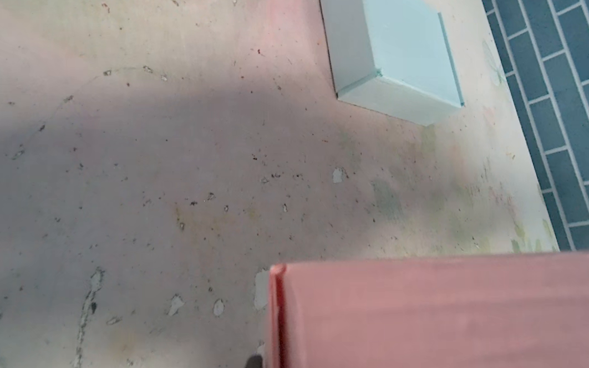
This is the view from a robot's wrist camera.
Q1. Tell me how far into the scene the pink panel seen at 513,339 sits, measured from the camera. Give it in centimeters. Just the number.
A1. 7

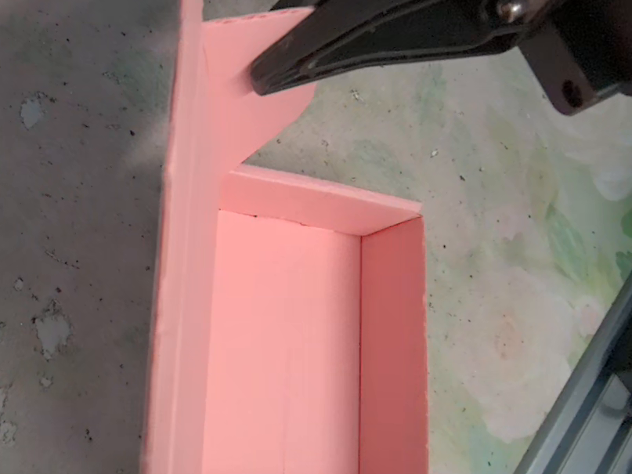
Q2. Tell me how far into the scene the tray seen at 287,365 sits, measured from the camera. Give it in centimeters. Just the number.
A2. 27

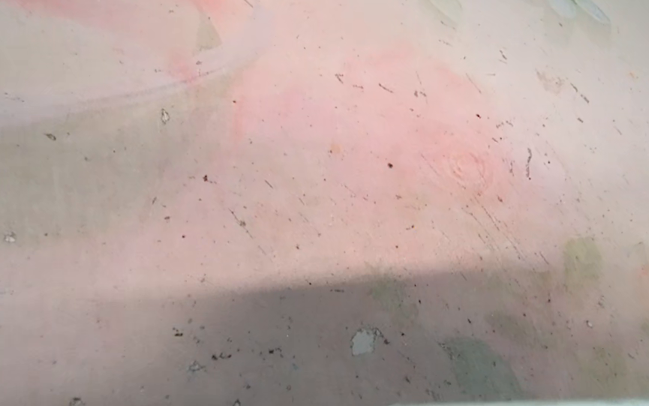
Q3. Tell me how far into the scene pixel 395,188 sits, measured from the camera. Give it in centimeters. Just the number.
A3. 28

